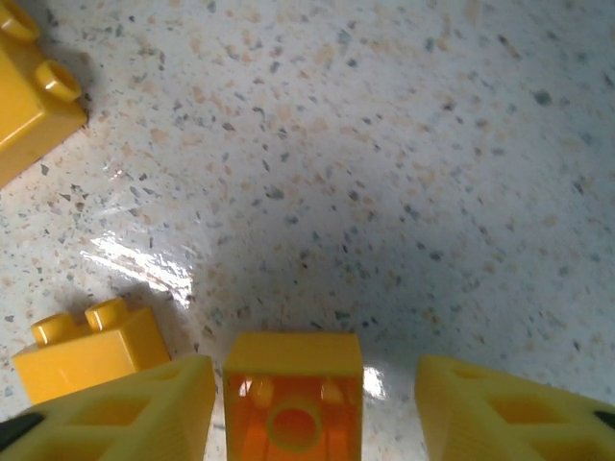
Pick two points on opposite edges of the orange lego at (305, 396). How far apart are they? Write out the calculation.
True size ≈ 3.1 cm
Endpoints: (224, 396), (361, 396)
Size in the image = 361 - 224 = 137 px
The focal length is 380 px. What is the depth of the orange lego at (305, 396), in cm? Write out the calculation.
Distance from the camera = focal length · true size / size in the image = 380 · 3.1 / 137 = 8.6 cm
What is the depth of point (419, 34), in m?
0.090
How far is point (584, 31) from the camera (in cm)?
8.8
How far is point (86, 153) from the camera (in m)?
0.099
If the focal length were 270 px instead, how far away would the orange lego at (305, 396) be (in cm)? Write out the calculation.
Distance from the camera = focal length · true size / size in the image = 270 · 3.1 / 137 = 6.1 cm
